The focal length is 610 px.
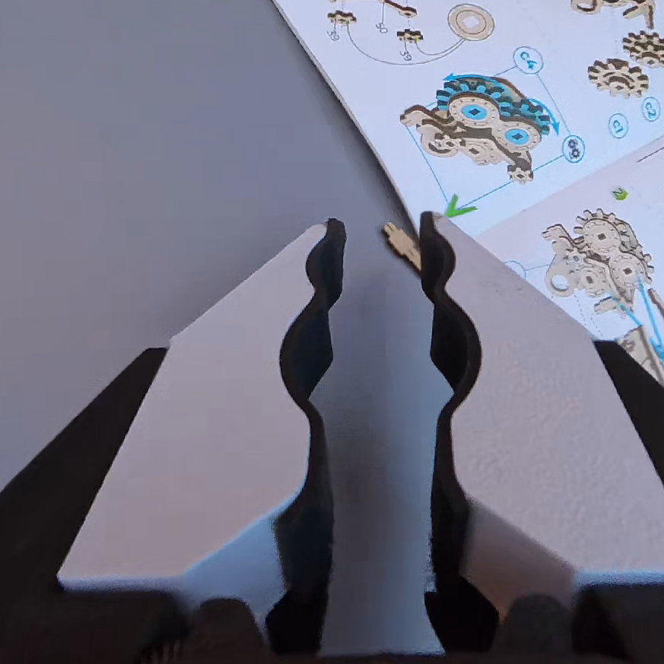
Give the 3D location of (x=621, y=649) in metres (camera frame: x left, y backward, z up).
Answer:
(-0.028, -0.058, -0.029)

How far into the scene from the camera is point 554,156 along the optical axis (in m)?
0.18

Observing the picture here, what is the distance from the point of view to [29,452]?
154 mm

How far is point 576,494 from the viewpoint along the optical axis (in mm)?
72

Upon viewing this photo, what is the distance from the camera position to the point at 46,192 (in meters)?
0.17

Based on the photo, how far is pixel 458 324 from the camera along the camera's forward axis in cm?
9.9

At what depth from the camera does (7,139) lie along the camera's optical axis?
16.8cm

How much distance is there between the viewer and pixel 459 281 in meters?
0.11

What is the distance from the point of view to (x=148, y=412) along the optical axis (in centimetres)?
8.8

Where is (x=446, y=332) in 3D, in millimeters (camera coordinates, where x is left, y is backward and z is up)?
(-20, -102, 1)

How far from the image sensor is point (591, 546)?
66mm
